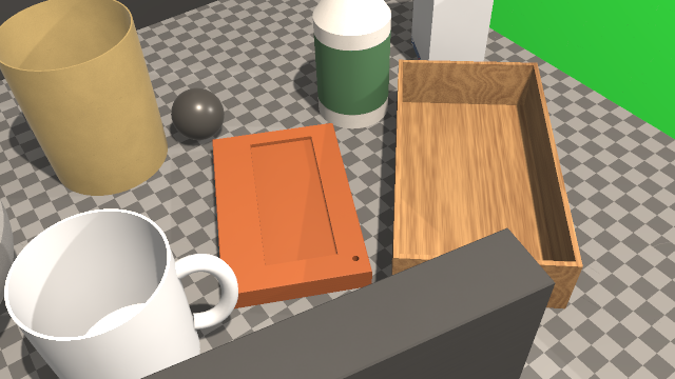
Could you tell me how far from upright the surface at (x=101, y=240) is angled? 1°
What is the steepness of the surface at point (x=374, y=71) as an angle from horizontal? 90°
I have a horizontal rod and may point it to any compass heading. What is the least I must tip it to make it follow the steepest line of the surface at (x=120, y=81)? 90°
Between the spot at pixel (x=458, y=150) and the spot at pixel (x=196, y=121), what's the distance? 0.210 m
